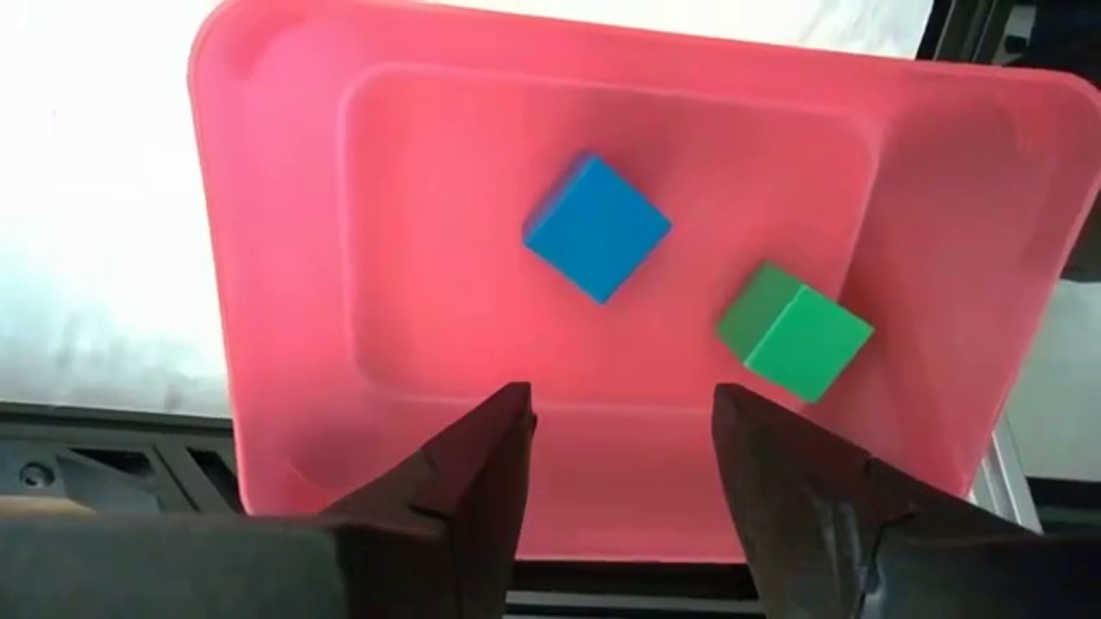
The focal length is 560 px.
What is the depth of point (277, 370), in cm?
14.4
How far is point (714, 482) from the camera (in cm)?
19.4
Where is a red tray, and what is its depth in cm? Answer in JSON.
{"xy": [276, 258], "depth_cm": 13.8}
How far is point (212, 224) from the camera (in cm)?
11.1
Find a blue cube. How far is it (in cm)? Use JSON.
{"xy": [597, 227], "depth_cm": 15.6}
